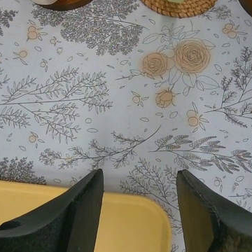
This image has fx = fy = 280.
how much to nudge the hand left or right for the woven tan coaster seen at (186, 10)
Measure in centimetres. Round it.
right: 5
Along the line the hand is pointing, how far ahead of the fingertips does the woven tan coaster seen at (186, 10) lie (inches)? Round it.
9
